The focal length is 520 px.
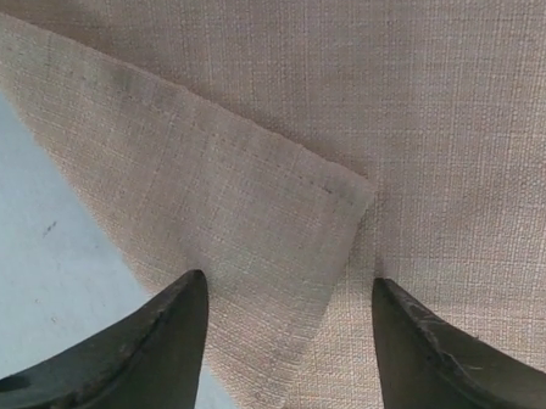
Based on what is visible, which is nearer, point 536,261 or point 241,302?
point 536,261

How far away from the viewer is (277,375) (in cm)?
16.1

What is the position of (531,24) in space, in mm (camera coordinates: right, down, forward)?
(60, -41, 120)

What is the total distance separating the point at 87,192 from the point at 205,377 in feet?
0.235

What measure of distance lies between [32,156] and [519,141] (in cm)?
13.8

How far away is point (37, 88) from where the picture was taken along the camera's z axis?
0.150 meters

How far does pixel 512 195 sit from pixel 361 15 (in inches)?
2.34

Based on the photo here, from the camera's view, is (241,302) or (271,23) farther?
(241,302)

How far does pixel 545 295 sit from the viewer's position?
139 millimetres

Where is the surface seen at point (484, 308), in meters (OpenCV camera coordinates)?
(0.060, 0.030, 0.145)

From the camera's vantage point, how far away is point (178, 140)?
0.148 metres

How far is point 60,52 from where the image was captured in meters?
0.145

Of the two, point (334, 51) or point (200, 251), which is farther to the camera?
point (200, 251)

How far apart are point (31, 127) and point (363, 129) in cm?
9.6

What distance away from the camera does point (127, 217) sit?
0.518ft

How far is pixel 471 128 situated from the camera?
0.130m

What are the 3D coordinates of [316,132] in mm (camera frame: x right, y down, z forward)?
(12, -19, 139)

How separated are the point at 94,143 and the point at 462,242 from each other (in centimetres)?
10.7

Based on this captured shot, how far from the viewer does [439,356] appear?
0.088 m

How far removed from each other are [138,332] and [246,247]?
0.183 ft

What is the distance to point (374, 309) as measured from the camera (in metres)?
0.143
